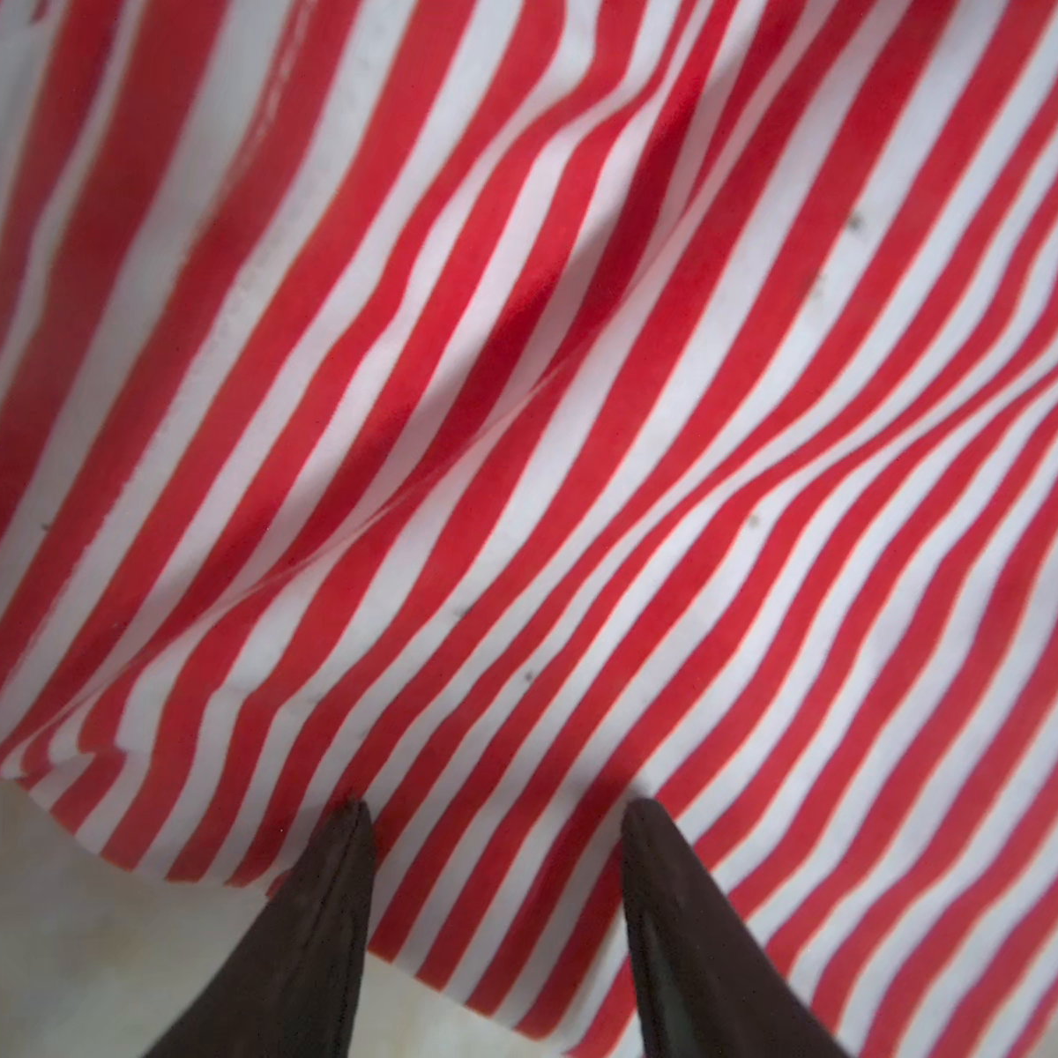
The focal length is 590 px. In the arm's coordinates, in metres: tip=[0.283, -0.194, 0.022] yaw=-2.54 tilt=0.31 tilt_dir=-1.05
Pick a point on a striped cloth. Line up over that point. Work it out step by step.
Striped cloth: pixel (537, 413)
Spot straight below the gripper: (482, 829)
Error right in the image ≈ 0.007 m
Error up in the image ≈ 0.065 m
Image right, in the arm's axes = (cos(yaw), sin(yaw)) = (cos(-2.54), sin(-2.54)) = (-0.824, -0.566)
Image up, in the arm's axes = (-sin(yaw), cos(yaw)) = (0.566, -0.824)
Move = error right × image right + error up × image up = 0.007 × (-0.824, -0.566) + 0.065 × (0.566, -0.824) = (0.031, -0.058) m
New position = tip + move = (0.283, -0.194) + (0.031, -0.058) = (0.314, -0.252) m
Distance to move = √(0.031² + (-0.058)²) = 0.066 m
Lined up before moving (within 0.02 m)? 0.066 ≥ 0.02, so no
